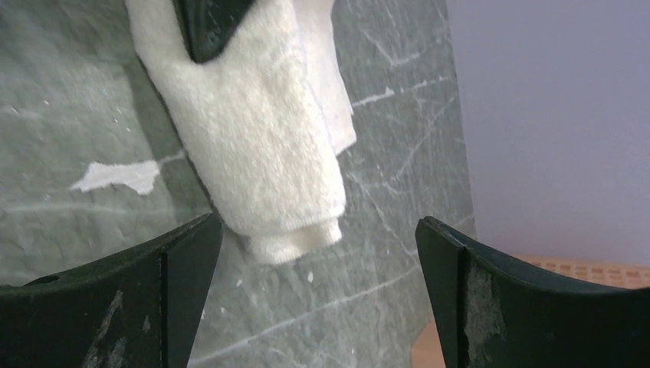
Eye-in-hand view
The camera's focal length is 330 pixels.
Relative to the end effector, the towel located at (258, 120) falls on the left.
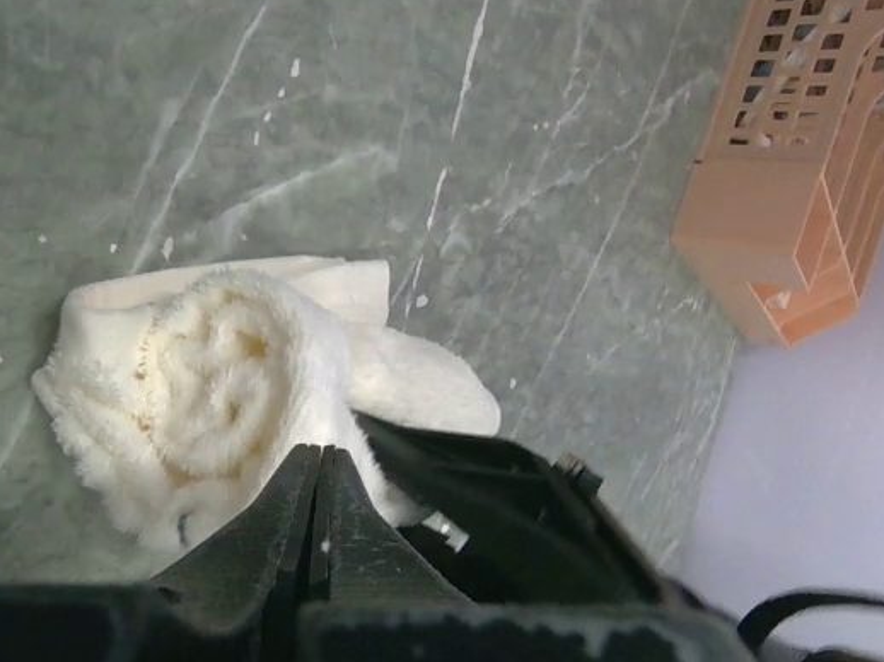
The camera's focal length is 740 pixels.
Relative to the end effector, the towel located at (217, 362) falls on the left.
